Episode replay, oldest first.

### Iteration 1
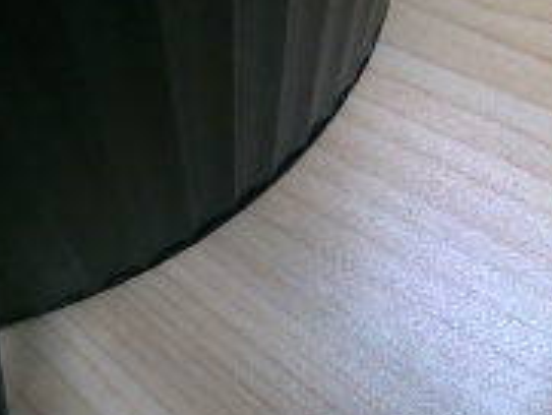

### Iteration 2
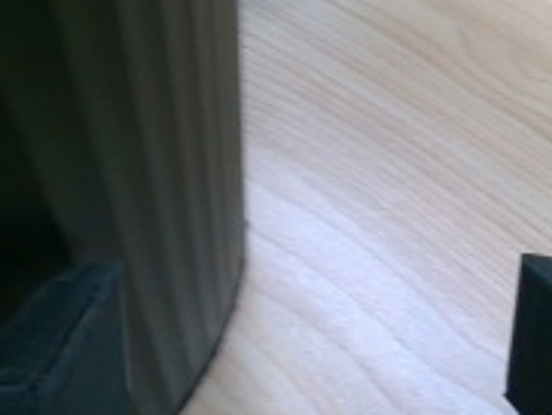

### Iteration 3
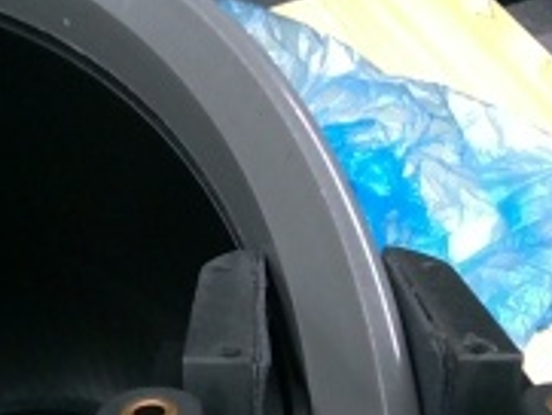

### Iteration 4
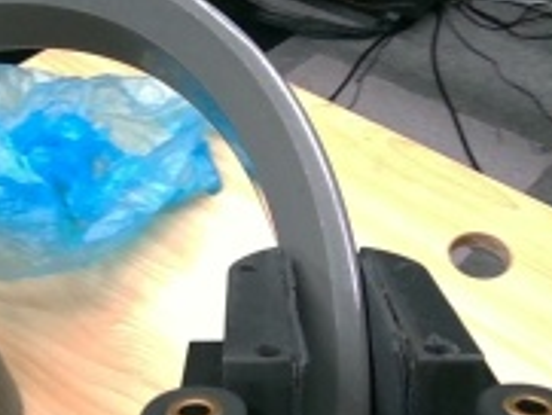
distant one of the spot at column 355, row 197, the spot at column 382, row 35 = the spot at column 382, row 35
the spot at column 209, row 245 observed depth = 559 millimeters
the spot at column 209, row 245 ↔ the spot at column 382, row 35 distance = 1544 millimeters
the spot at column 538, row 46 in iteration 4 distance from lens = 1893 millimeters
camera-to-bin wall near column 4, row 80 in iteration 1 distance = 61 millimeters
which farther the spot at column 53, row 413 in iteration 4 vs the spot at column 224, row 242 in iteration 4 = the spot at column 224, row 242 in iteration 4
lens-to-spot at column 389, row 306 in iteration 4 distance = 90 millimeters
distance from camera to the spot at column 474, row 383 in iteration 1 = 97 millimeters
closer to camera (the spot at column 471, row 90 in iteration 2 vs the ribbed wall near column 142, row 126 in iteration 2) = the ribbed wall near column 142, row 126 in iteration 2
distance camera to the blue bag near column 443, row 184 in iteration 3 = 413 millimeters
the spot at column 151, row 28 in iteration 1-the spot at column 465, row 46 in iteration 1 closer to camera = the spot at column 151, row 28 in iteration 1
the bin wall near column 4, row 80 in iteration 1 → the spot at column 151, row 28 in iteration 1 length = 15 millimeters
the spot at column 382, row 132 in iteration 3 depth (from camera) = 390 millimeters
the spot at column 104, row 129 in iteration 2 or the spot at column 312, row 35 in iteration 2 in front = the spot at column 104, row 129 in iteration 2
